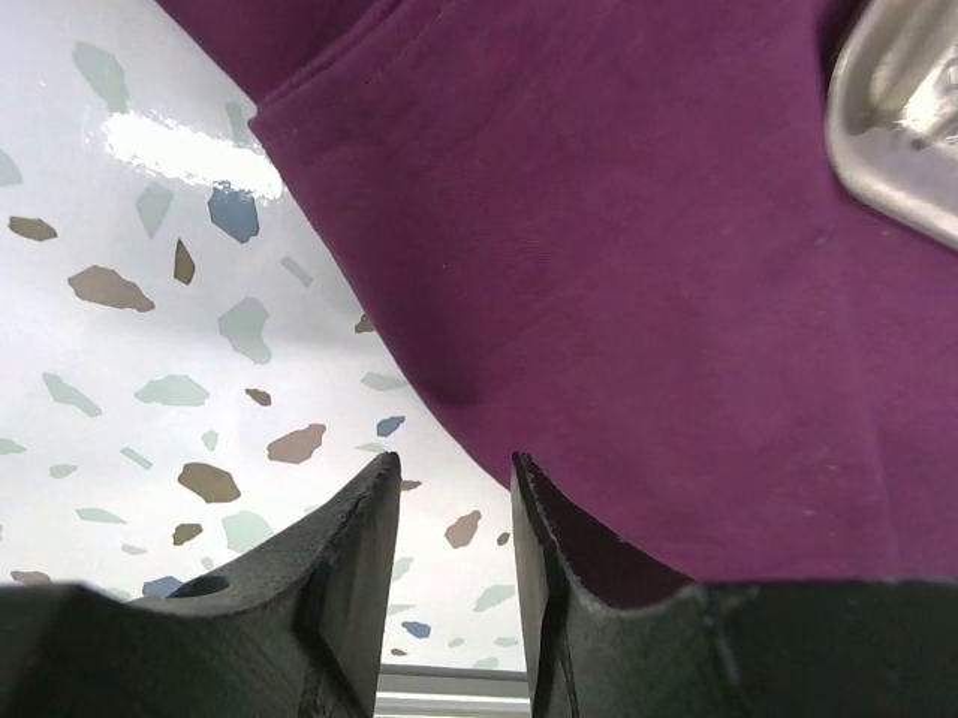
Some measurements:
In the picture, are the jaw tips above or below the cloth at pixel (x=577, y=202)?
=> The jaw tips appear below the cloth at pixel (x=577, y=202) in the picture.
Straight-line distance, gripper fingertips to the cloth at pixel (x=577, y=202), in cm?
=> Measured at the fingertips, my distance to the cloth at pixel (x=577, y=202) is 8.0 cm.
